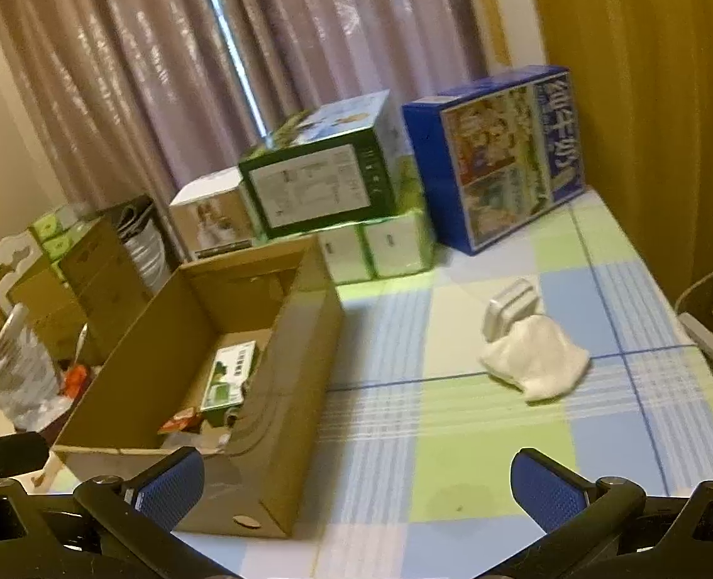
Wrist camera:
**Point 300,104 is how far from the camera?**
around 62.5 inches

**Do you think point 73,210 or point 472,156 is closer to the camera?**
point 472,156

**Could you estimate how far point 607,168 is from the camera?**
around 30.1 inches

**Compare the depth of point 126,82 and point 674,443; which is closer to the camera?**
point 674,443

